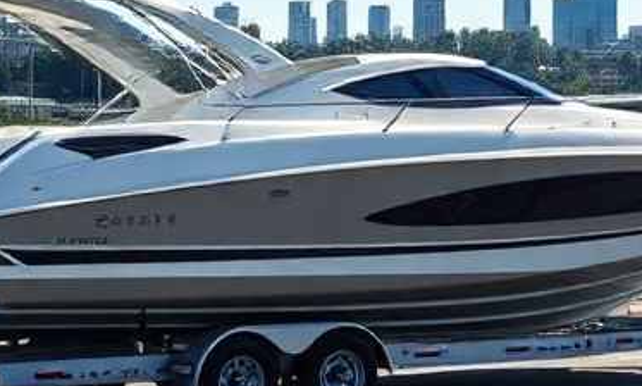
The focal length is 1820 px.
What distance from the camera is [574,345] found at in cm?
1765

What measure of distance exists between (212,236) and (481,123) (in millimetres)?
3345

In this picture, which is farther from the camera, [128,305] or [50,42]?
[50,42]

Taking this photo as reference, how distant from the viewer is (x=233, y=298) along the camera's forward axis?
52.5 ft

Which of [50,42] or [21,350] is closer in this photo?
[21,350]

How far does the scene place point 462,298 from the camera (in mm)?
17469

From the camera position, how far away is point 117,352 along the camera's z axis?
15.7 m

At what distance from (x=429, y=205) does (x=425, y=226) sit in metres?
0.20

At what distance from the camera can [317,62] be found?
1800cm

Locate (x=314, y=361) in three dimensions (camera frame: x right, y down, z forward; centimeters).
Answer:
(-6, 147, 1597)

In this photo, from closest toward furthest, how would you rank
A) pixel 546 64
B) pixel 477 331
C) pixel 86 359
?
pixel 86 359
pixel 477 331
pixel 546 64

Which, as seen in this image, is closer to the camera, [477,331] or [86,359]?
[86,359]

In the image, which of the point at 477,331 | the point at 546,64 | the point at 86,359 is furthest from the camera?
the point at 546,64

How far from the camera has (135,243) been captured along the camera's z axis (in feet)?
50.6

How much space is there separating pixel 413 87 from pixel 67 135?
150 inches

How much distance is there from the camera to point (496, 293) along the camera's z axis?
17710 millimetres

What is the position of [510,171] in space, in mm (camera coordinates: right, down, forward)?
(1812, -207, 17433)

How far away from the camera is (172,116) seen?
18.1 m

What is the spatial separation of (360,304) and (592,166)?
116 inches

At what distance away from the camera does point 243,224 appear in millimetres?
15956

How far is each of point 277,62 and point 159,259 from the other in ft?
11.4

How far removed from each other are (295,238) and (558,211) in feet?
10.0

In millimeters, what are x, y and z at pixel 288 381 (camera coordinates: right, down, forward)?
(-293, 1683, 16305)
